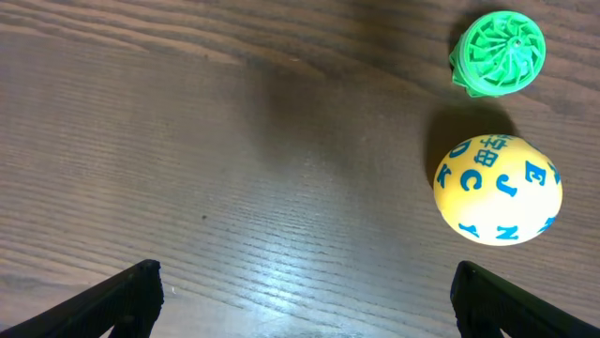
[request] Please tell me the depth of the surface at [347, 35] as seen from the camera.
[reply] 21.9 cm
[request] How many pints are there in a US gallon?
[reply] There are eight pints in a US gallon.
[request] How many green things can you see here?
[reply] Just one
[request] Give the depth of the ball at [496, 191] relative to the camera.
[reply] 15.7 cm
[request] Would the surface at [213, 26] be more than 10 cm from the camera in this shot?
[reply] Yep
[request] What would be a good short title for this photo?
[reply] Two colorful trinkets on wood
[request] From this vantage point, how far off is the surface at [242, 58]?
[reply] 22.5 cm
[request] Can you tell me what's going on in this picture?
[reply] Two small objects sit toward the right side of a brown wooden surface: a ridged green round piece and a rounded yellow and white item covered in blue characters. The dark tips of a gripper poke in from the bottom corners, and the rest of the surface is mostly bare.
